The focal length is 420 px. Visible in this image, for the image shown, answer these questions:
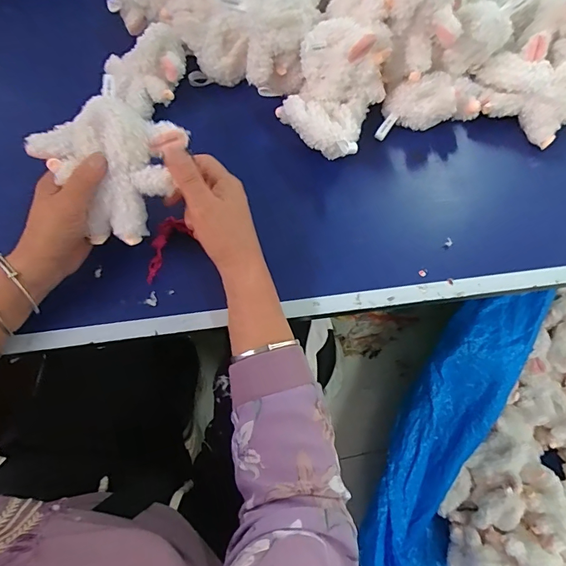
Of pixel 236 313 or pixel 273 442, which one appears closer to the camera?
pixel 273 442

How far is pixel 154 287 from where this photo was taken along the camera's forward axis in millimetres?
442

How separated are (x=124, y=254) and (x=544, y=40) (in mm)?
534

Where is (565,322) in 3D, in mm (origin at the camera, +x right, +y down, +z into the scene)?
(578, 80, 851)

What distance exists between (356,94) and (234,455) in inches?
16.24

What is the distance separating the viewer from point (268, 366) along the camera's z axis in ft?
1.238

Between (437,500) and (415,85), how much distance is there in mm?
721

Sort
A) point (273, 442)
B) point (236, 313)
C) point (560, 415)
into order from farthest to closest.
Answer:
point (560, 415) → point (236, 313) → point (273, 442)

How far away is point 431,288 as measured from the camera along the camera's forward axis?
0.449 metres

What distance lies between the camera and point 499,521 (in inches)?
29.79

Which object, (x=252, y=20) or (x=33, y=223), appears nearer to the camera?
(x=33, y=223)

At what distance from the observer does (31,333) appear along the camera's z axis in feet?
1.377

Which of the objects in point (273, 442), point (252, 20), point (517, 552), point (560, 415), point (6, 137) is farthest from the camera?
point (560, 415)

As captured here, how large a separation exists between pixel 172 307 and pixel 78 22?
1.478 ft

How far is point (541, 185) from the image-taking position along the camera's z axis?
503 millimetres

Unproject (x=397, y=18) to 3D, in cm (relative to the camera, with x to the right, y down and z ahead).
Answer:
(12.4, -28.7, 45.2)

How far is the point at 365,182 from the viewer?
522mm

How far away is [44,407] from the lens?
872 mm

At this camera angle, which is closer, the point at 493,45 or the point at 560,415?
the point at 493,45

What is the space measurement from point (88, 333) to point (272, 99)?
14.10 inches

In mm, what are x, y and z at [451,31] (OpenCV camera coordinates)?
(174, -258, 429)

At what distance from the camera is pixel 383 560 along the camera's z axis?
706 millimetres

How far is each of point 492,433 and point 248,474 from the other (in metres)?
0.624
